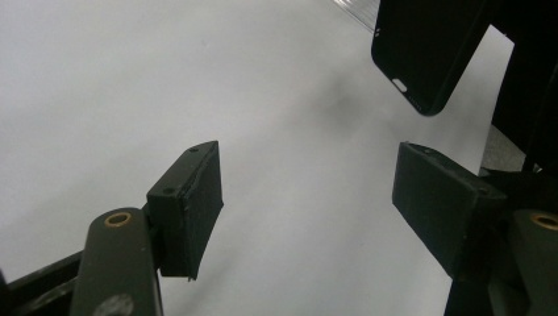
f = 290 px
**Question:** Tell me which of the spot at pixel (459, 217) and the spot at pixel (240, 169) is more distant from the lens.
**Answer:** spot at pixel (240, 169)

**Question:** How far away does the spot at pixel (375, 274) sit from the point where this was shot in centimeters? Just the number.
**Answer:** 18.1

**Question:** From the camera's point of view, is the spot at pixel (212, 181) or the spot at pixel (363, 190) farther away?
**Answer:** spot at pixel (363, 190)

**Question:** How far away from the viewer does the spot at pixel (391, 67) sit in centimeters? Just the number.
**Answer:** 21.8

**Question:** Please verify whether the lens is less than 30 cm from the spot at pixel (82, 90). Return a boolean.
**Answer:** True

